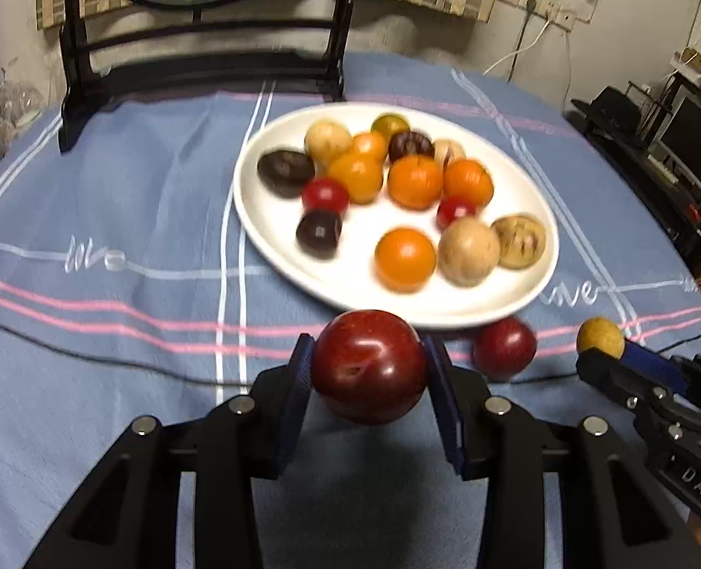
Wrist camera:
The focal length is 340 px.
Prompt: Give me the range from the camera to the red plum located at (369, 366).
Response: roughly 4.1 inches

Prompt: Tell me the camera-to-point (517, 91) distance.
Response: roughly 19.4 inches

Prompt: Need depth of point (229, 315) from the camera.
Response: roughly 7.5 inches

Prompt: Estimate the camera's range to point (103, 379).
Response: roughly 5.8 inches

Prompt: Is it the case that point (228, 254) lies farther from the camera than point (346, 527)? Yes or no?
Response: yes

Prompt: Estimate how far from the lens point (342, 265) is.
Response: roughly 8.5 inches

